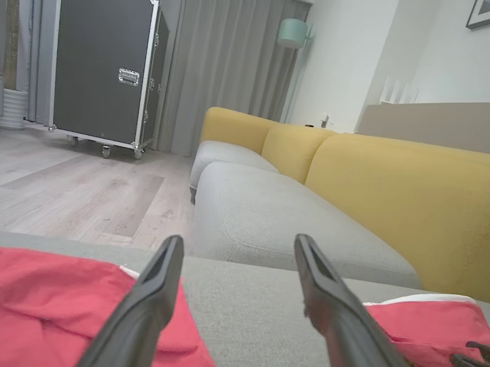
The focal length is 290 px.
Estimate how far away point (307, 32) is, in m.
2.860
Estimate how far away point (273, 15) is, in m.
3.165
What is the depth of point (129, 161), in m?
2.496
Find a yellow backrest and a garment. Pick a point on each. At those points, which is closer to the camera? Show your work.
Yellow backrest: at (473, 212), depth ≈ 69.2 cm
Garment: at (0, 311), depth ≈ 20.3 cm
Comparison: 20.3 < 69.2
Closer to the camera: garment
